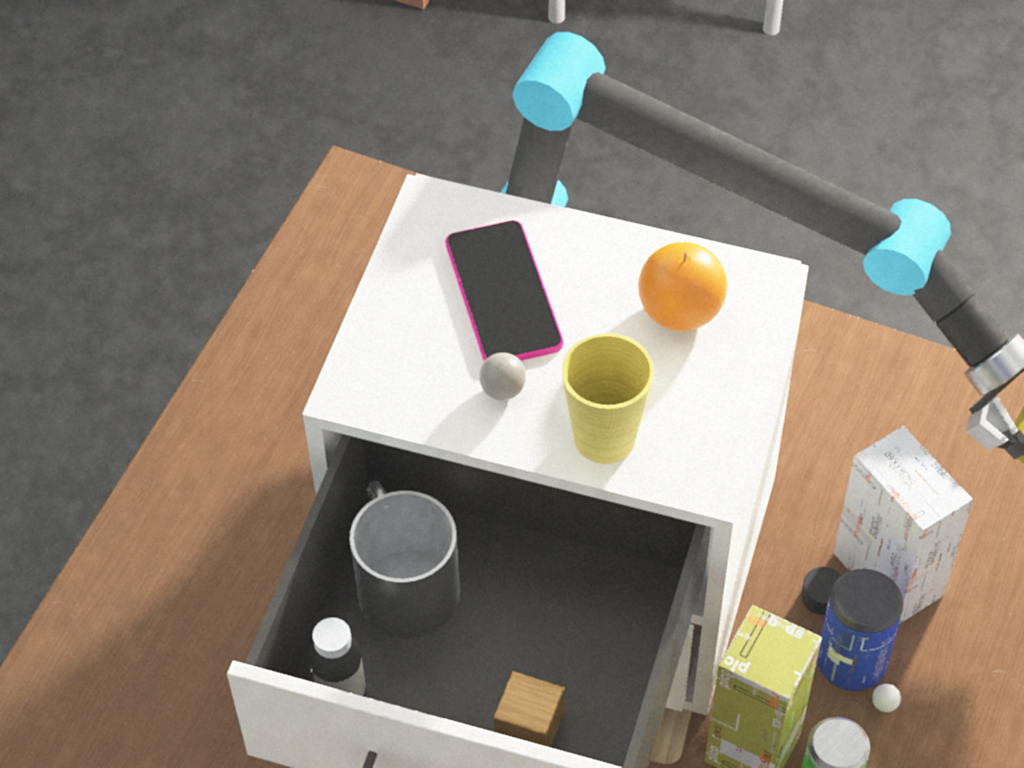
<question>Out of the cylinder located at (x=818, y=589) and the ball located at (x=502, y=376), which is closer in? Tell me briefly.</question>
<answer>the ball</answer>
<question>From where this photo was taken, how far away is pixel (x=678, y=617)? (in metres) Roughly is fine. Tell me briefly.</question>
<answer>Its depth is about 1.7 m.</answer>
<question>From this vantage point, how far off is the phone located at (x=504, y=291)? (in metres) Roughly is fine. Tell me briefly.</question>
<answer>Roughly 1.9 m from the viewpoint.</answer>
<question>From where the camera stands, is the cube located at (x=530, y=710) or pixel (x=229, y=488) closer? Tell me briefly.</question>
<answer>The cube located at (x=530, y=710).</answer>
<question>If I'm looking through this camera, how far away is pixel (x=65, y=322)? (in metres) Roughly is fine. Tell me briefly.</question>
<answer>That's 3.5 m.</answer>
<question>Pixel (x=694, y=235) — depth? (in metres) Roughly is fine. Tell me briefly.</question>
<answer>About 3.6 m.</answer>
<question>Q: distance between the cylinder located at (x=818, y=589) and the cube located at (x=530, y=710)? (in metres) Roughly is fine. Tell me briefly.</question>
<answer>approx 0.4 m</answer>
